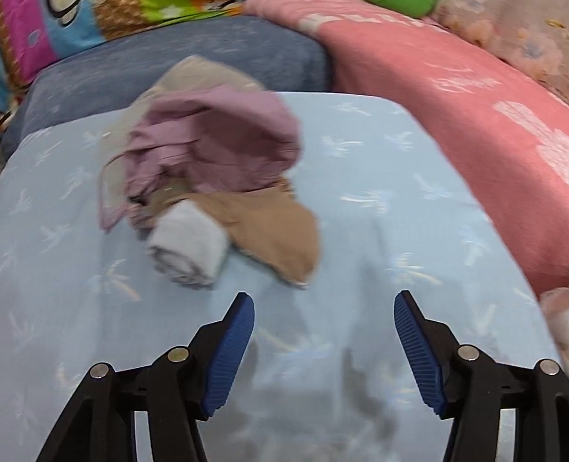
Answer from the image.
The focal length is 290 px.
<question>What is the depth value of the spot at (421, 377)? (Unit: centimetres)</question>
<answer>8</answer>
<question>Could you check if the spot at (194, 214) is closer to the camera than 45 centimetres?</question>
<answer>Yes</answer>
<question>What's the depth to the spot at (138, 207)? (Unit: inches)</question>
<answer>8</answer>
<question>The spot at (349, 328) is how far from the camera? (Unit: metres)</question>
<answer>0.20</answer>
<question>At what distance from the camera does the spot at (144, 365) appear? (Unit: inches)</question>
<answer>7</answer>
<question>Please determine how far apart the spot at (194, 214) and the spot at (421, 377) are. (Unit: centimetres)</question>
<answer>18</answer>
